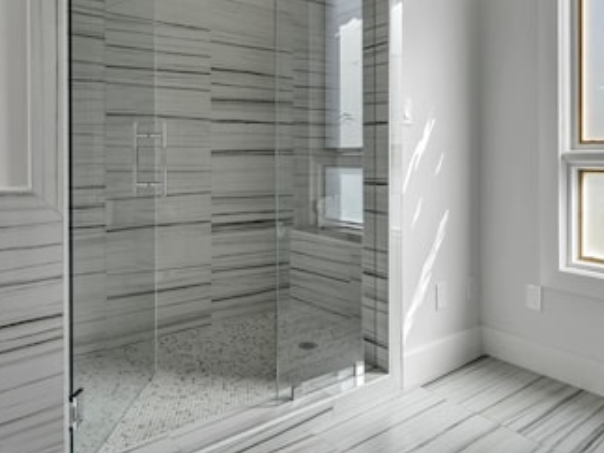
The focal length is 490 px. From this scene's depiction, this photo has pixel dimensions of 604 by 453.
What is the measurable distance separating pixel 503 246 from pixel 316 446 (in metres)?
1.26

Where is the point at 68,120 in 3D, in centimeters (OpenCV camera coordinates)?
(-62, -29, 130)

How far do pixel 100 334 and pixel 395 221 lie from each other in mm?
1207

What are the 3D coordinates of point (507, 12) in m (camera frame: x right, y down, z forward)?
(0.98, -1.02, 2.18)

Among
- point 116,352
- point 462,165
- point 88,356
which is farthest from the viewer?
point 462,165

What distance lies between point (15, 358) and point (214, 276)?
1.63 m

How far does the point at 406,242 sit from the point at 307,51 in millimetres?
917

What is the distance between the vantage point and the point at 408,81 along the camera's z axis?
81.5 inches

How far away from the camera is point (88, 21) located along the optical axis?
1.54 meters

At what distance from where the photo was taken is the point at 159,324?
2682mm

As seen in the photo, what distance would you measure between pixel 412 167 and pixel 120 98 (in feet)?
4.09

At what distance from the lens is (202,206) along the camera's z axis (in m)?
2.80

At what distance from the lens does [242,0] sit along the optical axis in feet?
9.12

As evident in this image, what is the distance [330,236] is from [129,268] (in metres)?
0.85

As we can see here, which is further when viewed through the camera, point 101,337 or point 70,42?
point 101,337

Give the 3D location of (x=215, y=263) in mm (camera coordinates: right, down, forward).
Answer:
(-488, 189, 2899)

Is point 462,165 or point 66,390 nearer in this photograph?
point 66,390

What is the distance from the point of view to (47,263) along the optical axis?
51.1 inches

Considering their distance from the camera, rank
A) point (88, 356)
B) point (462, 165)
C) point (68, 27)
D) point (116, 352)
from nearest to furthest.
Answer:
point (68, 27) < point (88, 356) < point (116, 352) < point (462, 165)

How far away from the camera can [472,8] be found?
2.26 m

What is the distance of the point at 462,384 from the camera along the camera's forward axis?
2256mm

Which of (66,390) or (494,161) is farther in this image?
(494,161)

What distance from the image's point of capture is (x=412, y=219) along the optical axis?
2.16 metres
